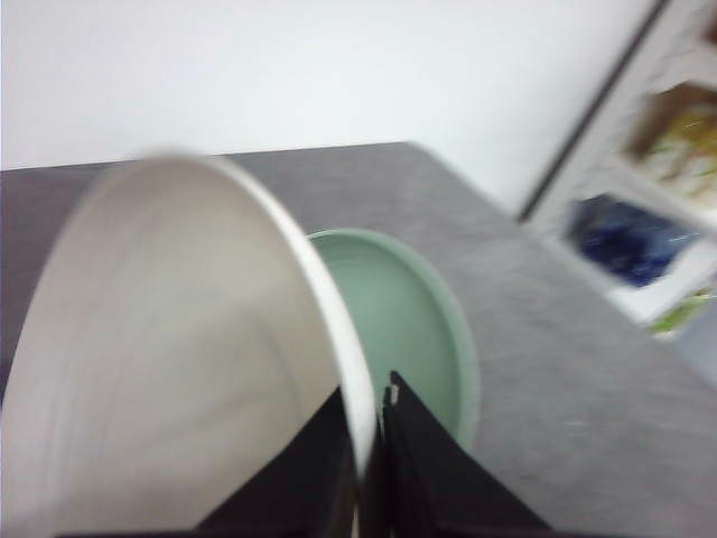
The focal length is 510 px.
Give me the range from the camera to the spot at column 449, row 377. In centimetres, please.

29.9

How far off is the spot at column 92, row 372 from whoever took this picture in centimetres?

19.6

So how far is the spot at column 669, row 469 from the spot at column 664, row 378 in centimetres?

15.4

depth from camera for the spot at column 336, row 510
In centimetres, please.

7.9

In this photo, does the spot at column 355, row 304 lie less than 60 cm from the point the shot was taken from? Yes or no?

Yes.

